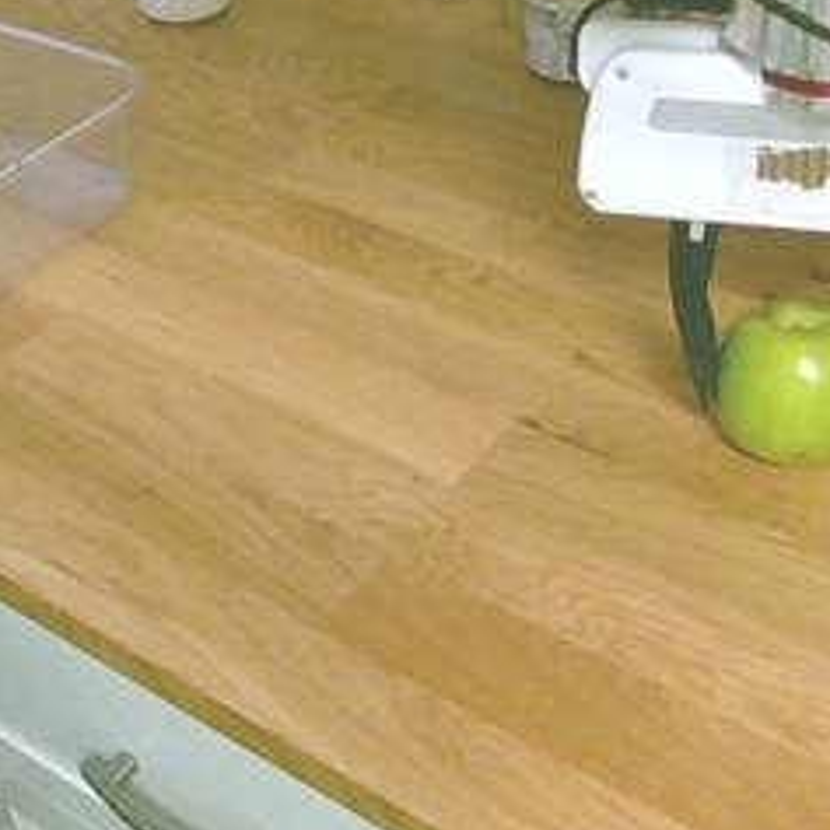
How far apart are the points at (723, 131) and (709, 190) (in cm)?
2.7
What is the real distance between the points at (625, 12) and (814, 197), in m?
0.108
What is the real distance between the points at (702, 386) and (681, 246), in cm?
7.1
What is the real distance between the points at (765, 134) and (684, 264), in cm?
7.2
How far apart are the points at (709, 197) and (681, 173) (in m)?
0.016
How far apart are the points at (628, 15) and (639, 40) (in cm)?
1.4
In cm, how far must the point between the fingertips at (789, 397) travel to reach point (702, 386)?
4.2
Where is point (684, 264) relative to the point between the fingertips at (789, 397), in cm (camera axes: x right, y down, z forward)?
-5.3, -6.0, -3.3
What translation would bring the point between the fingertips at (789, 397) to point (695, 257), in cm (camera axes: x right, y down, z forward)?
-4.9, -6.2, -3.6
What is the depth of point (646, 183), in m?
0.577
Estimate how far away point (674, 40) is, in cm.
55.0
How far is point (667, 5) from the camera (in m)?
0.551
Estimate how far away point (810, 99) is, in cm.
53.1
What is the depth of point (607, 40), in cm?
56.5
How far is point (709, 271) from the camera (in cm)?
59.9
